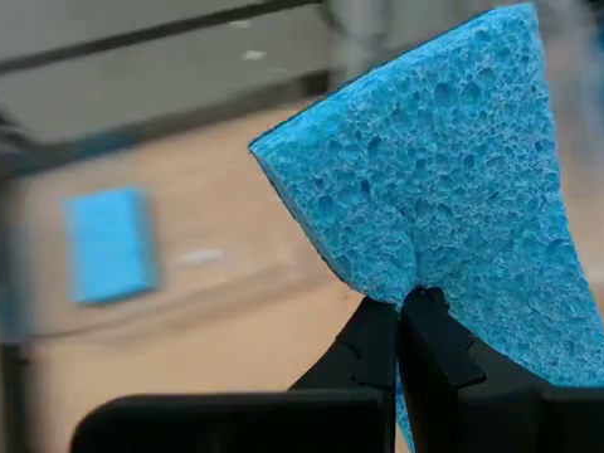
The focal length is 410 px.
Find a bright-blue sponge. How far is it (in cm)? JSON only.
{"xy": [113, 272], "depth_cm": 35.3}
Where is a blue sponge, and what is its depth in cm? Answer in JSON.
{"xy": [413, 169], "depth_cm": 9.3}
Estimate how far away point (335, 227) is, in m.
0.09
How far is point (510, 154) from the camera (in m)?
0.10
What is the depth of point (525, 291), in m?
0.11
